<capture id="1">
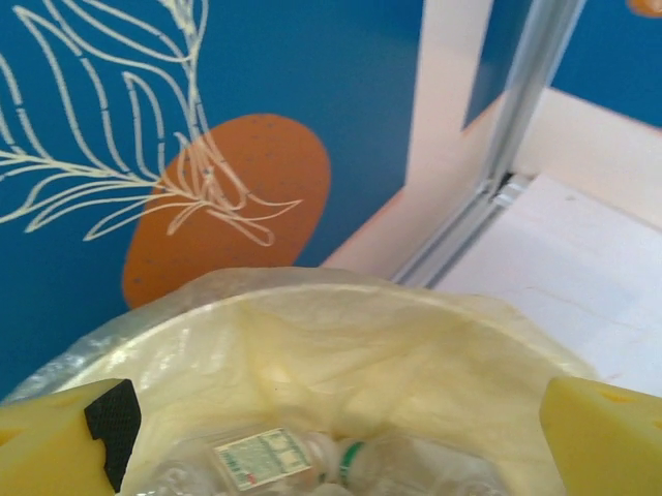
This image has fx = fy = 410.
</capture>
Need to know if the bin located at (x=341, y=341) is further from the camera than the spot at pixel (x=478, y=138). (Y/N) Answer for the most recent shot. N.
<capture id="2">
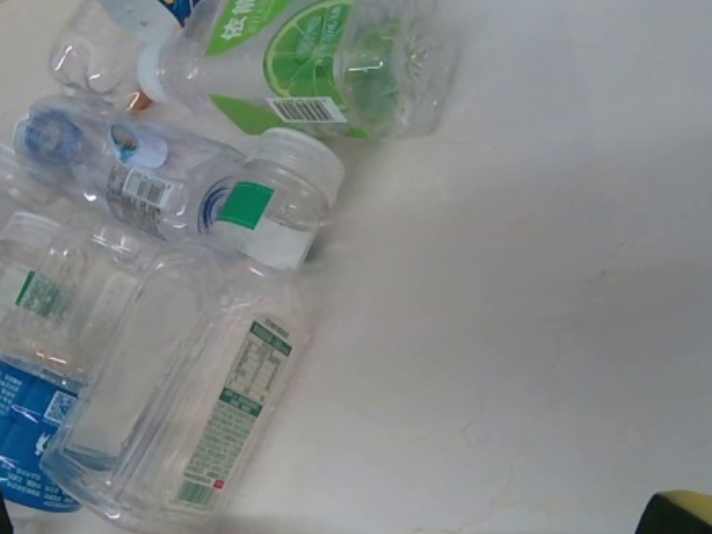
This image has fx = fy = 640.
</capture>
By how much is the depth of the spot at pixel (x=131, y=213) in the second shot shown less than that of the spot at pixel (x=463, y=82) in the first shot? 11.6 cm.
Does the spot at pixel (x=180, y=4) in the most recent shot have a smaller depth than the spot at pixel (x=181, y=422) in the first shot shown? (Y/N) N.
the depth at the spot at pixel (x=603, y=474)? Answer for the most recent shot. Approximately 20.1 cm.
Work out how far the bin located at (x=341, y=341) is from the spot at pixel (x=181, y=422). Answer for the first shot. Approximately 10.1 cm.
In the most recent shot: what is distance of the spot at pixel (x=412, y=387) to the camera Approximately 24.0 cm.
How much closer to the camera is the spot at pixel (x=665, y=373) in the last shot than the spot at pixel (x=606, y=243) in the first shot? 31.3 cm.
